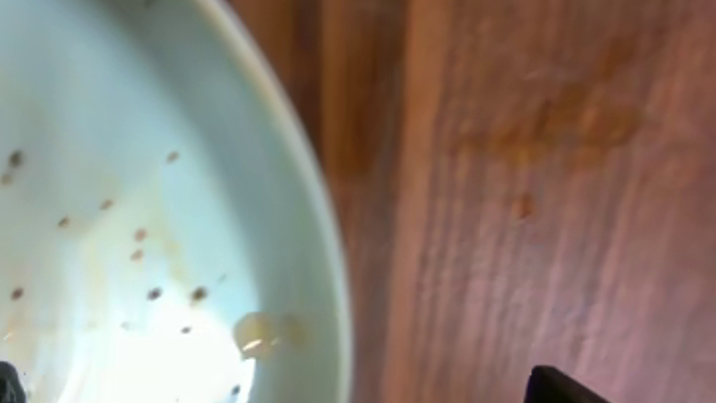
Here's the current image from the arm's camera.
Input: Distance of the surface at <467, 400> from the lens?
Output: 14.9 cm
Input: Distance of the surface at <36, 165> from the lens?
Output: 11.3 cm
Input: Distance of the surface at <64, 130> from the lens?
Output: 11.1 cm
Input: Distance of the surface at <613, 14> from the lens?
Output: 11.9 cm
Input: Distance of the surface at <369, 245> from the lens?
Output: 13.1 cm
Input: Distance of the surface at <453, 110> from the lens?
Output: 12.2 cm
